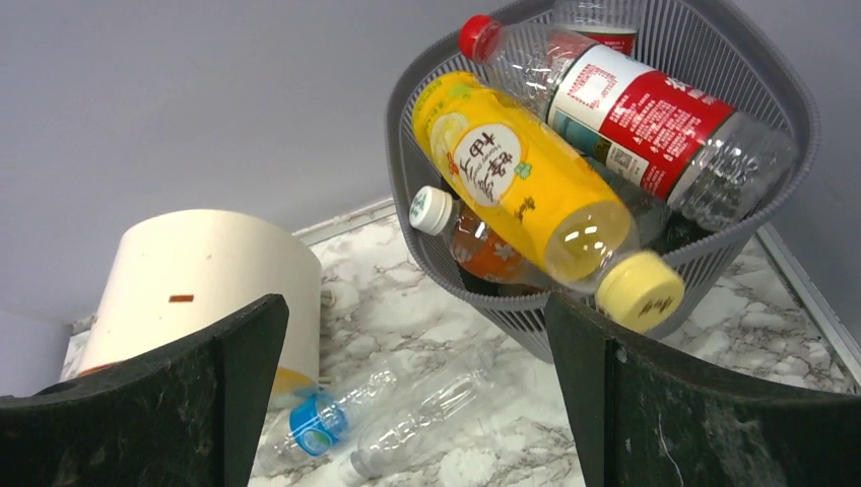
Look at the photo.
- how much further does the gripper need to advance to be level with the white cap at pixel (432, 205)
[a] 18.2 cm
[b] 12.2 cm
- b
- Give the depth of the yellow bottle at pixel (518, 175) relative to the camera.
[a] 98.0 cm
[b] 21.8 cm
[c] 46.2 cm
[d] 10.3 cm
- b
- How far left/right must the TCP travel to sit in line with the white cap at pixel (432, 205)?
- right: 0.7 cm
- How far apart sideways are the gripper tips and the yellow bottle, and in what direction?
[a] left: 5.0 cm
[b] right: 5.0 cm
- b
